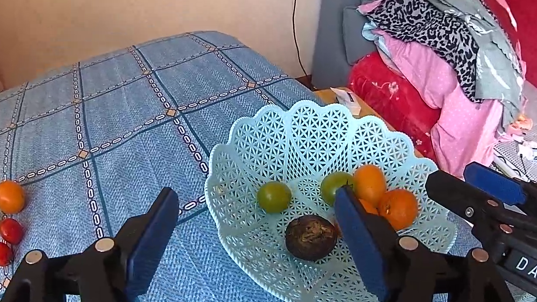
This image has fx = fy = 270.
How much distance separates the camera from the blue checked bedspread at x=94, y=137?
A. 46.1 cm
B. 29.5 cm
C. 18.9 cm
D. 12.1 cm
B
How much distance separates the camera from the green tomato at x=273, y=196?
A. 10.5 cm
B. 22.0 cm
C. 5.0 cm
B
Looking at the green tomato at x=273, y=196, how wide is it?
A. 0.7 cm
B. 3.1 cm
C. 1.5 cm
B
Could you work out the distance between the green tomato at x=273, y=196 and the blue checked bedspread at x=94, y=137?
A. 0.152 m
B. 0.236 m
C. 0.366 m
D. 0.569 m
B
